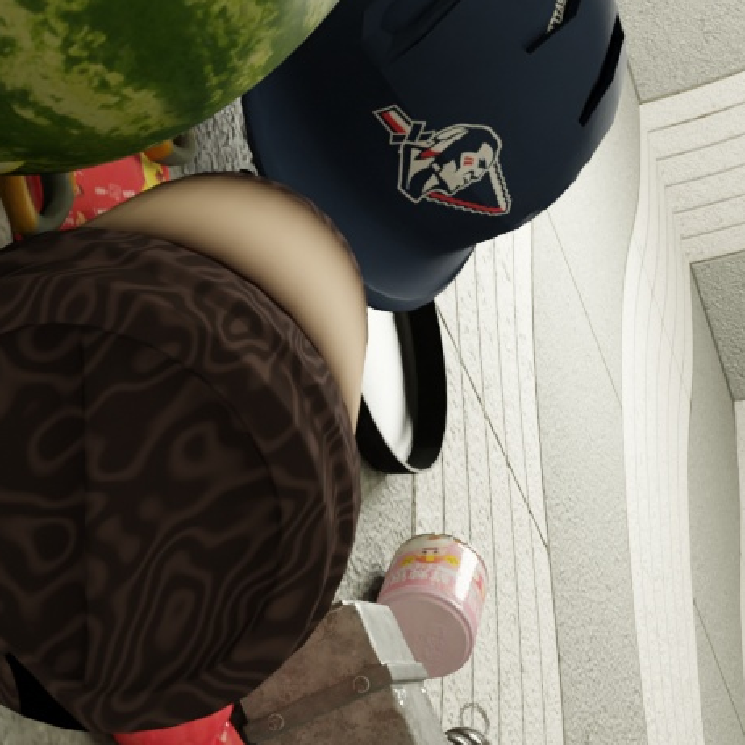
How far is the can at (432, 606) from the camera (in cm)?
95.7
